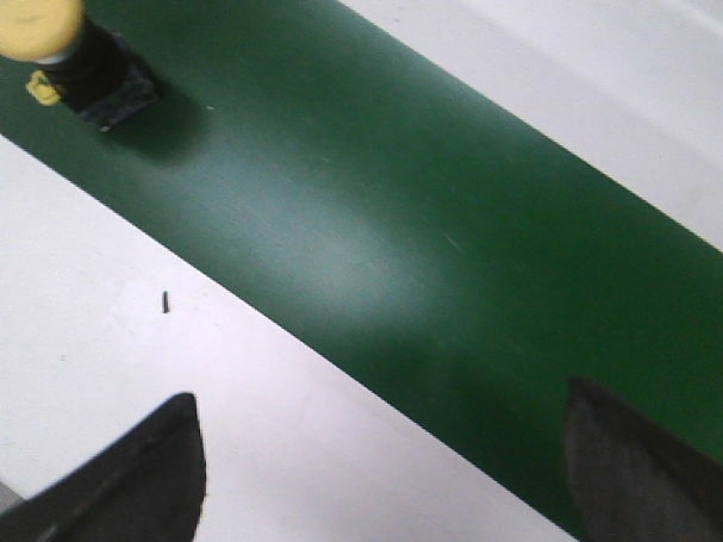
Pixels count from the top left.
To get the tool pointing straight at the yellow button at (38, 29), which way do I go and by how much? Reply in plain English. Shift 0.123 m left and 0.078 m up.
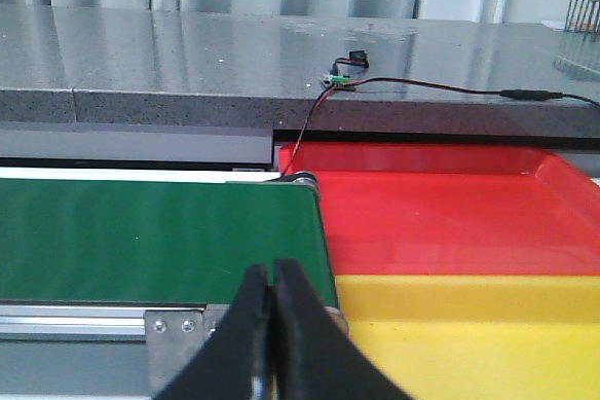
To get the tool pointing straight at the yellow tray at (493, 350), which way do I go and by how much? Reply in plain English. Shift 0.151 m right and 0.173 m down.
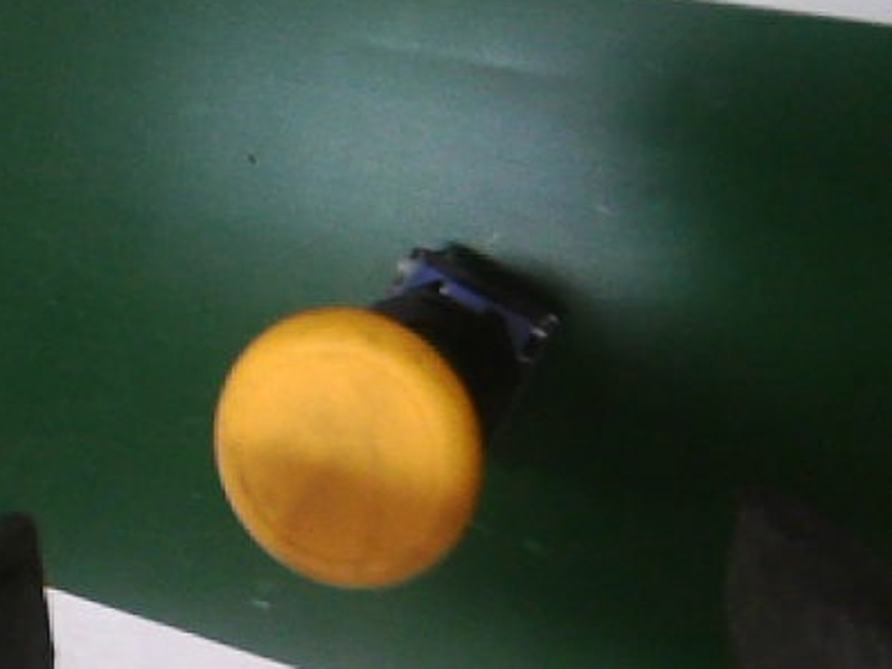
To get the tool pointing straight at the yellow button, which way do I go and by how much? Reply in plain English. Shift 0.007 m left and 0.003 m up.
